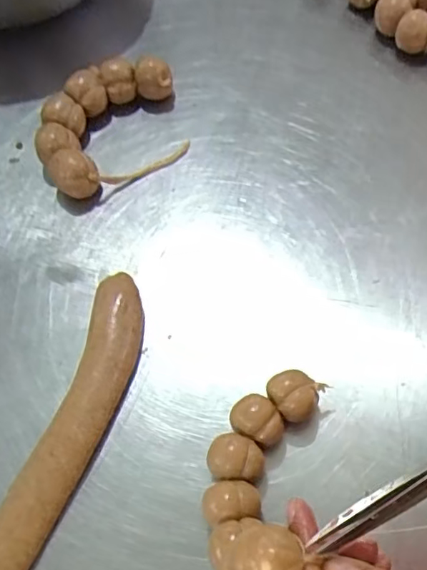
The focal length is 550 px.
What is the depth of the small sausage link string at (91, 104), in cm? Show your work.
Edge pixels: (34, 145), (173, 90)
Actual span ~ 13.4 cm
Span in the image = sqrt((173 - 34)**2 + (145 - 90)**2) = 149 px
Distance from the camera = focal length * actual span / span in the image = 550 * 13.4 / 149 = 49.5 cm
